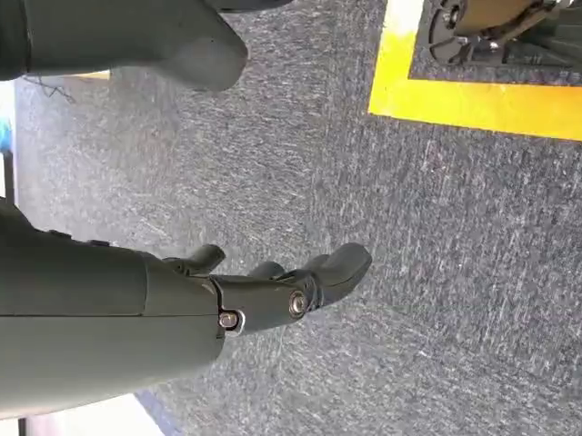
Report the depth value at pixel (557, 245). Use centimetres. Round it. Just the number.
52
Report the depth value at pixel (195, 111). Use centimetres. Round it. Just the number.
102
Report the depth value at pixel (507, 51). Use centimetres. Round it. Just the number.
50
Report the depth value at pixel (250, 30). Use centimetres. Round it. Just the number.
85
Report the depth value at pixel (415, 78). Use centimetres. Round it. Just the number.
61
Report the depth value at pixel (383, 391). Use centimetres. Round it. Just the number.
71
